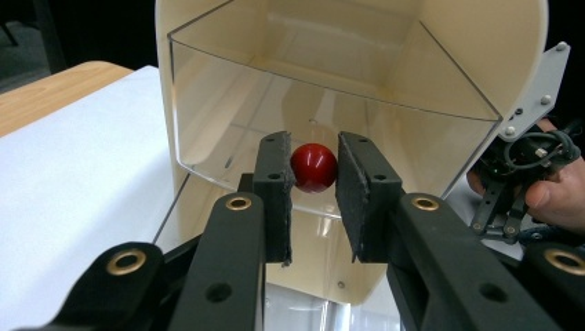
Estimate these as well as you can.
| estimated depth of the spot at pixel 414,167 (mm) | 156 |
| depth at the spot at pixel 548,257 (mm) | 60 |
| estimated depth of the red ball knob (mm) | 114 |
